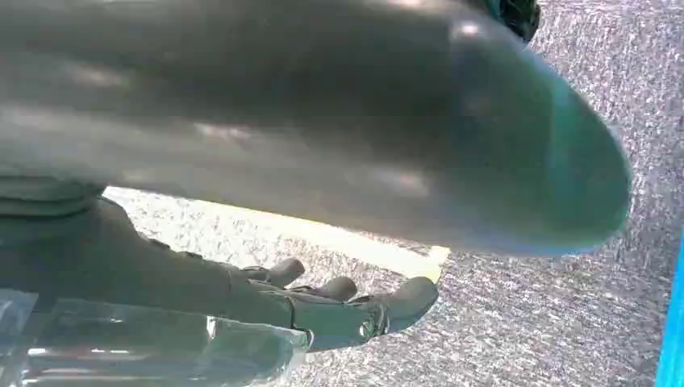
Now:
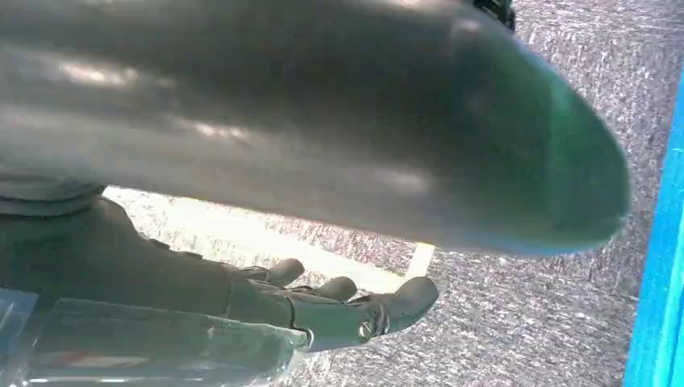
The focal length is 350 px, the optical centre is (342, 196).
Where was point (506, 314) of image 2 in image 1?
[531, 293]
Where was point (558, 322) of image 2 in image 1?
[585, 303]
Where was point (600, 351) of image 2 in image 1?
[629, 332]
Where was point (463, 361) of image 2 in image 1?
[487, 340]
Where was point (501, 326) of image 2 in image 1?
[526, 306]
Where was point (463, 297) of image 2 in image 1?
[487, 277]
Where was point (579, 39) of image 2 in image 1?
[605, 22]
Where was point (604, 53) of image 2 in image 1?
[634, 34]
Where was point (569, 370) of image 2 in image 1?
[596, 350]
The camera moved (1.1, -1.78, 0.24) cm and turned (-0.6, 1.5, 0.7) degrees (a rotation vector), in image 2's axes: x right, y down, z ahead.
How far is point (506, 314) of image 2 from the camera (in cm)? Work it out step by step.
In image 1: (531, 293)
Lens distortion: small
Without the rotation = (531, 293) rotated by (0.6, -1.5, -0.7) degrees = (520, 286)
Parallax in y = 286 - 314 = -28 px
Pixels from centre = 286 - 196 = 90 px
Depth = (focal length · move down - pixels from centre · move ahead) / parallax = (350 · (-1.78) - 90 · 0.24) / (-28) = (-623 - 21.6) / (-28) = -644.6 / (-28) = 23.0 cm
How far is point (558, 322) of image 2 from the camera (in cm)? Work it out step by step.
In image 1: (585, 303)
Lens distortion: small
Without the rotation = (585, 303) rotated by (0.6, -1.5, -0.7) degrees = (572, 294)
Parallax in y = 294 - 322 = -28 px
Pixels from centre = 294 - 196 = 98 px
Depth = (focal length · move down - pixels from centre · move ahead) / parallax = (350 · (-1.78) - 98 · 0.24) / (-28) = (-623 - 23.52) / (-28) = -646.52 / (-28) = 23.1 cm
